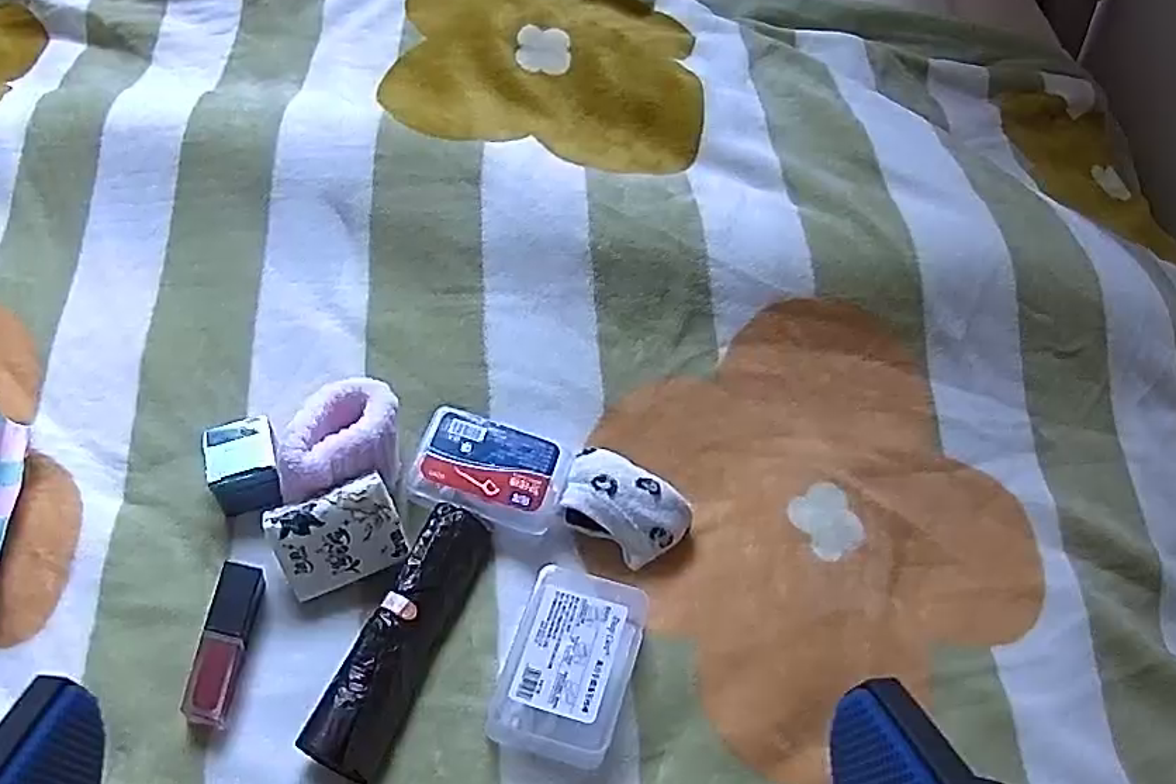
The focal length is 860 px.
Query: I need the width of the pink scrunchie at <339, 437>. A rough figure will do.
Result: The true width of the pink scrunchie at <339, 437> is 61 mm.
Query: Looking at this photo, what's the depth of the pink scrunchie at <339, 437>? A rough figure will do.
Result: From the viewpoint of this photo, the pink scrunchie at <339, 437> is 426 mm away.
